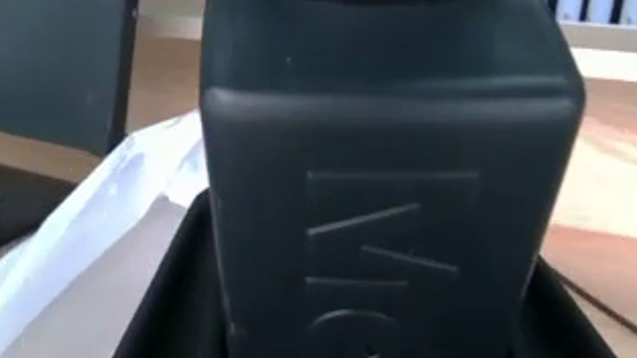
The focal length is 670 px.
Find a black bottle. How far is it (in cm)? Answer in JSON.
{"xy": [391, 112], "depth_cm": 5.6}
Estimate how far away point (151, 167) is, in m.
0.367
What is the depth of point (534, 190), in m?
0.061
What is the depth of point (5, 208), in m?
0.599
